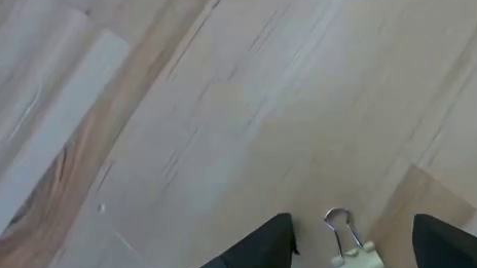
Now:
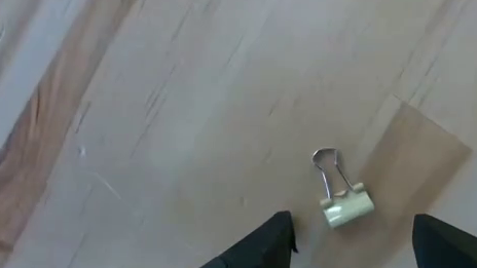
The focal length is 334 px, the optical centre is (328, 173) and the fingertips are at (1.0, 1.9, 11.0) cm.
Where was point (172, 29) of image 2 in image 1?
[197, 94]
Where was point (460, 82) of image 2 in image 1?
[465, 146]
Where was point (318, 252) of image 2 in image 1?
out of view
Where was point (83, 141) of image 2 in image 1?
[104, 198]
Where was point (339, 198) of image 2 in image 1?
[350, 257]
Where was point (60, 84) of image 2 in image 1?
[86, 144]
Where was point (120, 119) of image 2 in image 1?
[141, 178]
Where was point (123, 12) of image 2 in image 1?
[152, 79]
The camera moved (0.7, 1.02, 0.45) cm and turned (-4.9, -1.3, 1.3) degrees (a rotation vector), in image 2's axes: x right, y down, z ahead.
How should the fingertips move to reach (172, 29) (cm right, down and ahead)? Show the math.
In image 1: (197, 94)
Lens distortion: small
With the camera's turn undone = (197, 94) rotated by (4.9, 1.3, -1.3) degrees = (201, 67)
Parallax in y = 67 - 29 = 38 px
Pixels from centre = 67 - 173 = -106 px
Depth = (focal length × move down - pixels from centre × move ahead) / parallax = (334 × 1.02 - (-106) × 0.45) / 38 = (340.68 - (-47.7)) / 38 = 388.38 / 38 = 10.2 cm
Right of the camera = (x - centre x) × depth / focal length = (172 - 328) × 10.2 / 334 = -4.8 cm
Down from the camera = (y - centre y) × depth / focal length = (29 - 173) × 10.2 / 334 = -4.4 cm
Offset = (right, down, depth) - fingertips = (-4.8, -4.4, 10.2) - (1.0, 1.9, 11.0) = (-5.8, -6.3, -0.8) cm
Would the fingertips close on that exact spot? no
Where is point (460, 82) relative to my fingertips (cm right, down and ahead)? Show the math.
In image 1: (465, 146)
Lens distortion: small
With the camera's turn undone = (465, 146) rotated by (4.9, 1.3, -1.3) degrees = (475, 113)
Parallax in y = 113 - 82 = 31 px
Pixels from centre = 113 - 173 = -60 px
Depth = (focal length × move down - pixels from centre × move ahead) / parallax = (334 × 1.02 - (-60) × 0.45) / 31 = (340.68 - (-27)) / 31 = 367.68 / 31 = 11.9 cm
Right of the camera = (x - centre x) × depth / focal length = (460 - 328) × 11.9 / 334 = 4.7 cm
Down from the camera = (y - centre y) × depth / focal length = (82 - 173) × 11.9 / 334 = -3.2 cm
Offset = (right, down, depth) - fingertips = (4.7, -3.2, 11.9) - (1.0, 1.9, 11.0) = (3.7, -5.1, 0.9) cm
Would the fingertips close on that exact spot? no
